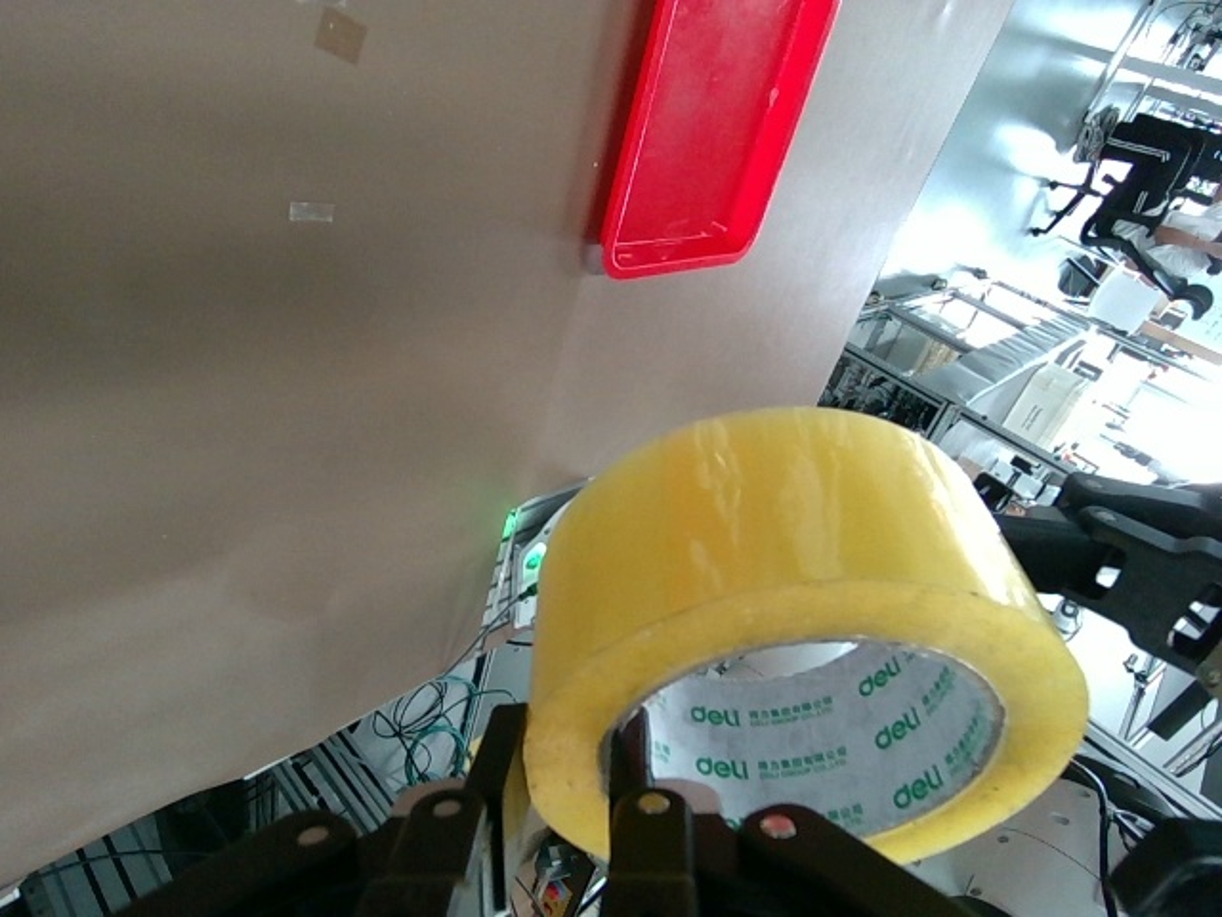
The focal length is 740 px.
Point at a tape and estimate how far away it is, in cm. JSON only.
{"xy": [913, 707], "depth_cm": 17.6}
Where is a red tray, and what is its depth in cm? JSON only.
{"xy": [728, 71], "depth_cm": 73.5}
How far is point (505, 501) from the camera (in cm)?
87.9
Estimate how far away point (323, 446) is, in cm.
63.2
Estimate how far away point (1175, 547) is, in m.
0.30
